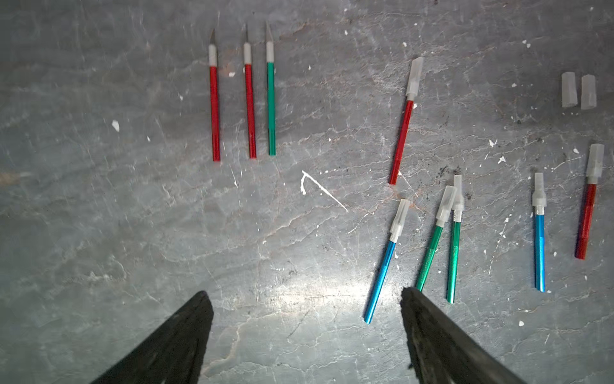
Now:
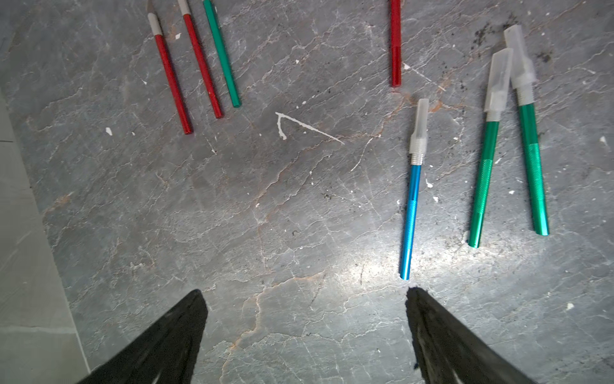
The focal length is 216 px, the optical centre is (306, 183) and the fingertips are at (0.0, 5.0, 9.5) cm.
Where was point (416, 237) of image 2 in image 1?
[381, 292]
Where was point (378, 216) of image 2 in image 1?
[359, 272]
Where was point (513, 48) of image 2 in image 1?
[457, 187]
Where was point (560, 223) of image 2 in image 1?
[458, 296]
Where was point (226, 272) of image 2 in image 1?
[213, 299]
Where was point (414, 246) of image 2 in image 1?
[378, 298]
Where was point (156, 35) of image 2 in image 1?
[212, 65]
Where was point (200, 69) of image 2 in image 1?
[247, 111]
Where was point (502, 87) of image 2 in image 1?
[448, 208]
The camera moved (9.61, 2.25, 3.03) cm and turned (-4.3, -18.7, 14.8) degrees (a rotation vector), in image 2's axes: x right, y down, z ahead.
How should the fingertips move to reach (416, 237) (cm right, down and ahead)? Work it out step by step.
In image 1: (381, 292)
Lens distortion: small
Without the rotation = (381, 292) rotated by (4.3, 18.7, -14.8) degrees = (499, 257)
Disparity in x = 499 - 416 = 83 px
Pixels from centre = 499 - 306 = 193 px
Depth = (focal length * move right - pixels from centre * move ahead) / disparity = (216 * 9.61 - 193 * 3.03) / 83 = (2075.76 - 584.79) / 83 = 1490.97 / 83 = 18.0 cm
Right of the camera ≈ 9.1 cm
Down from the camera ≈ 4.2 cm
From the fingertips = (right, down, depth) - fingertips = (9.1, 4.2, 18.0) - (0.0, 5.0, 9.5) = (9.1, -0.8, 8.5) cm
If I closed now, would that point be between the fingertips? no
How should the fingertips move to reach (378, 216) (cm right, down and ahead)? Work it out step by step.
In image 1: (359, 272)
Lens distortion: small
Without the rotation = (359, 272) rotated by (4.3, 18.7, -14.8) degrees = (463, 238)
Disparity in x = 463 - 378 = 85 px
Pixels from centre = 463 - 306 = 157 px
Depth = (focal length * move right - pixels from centre * move ahead) / disparity = (216 * 9.61 - 157 * 3.03) / 85 = (2075.76 - 475.71) / 85 = 1600.05 / 85 = 18.8 cm
Right of the camera ≈ 6.3 cm
Down from the camera ≈ 2.7 cm
From the fingertips = (right, down, depth) - fingertips = (6.3, 2.7, 18.8) - (0.0, 5.0, 9.5) = (6.3, -2.3, 9.3) cm
If I closed now, would that point be between the fingertips? no
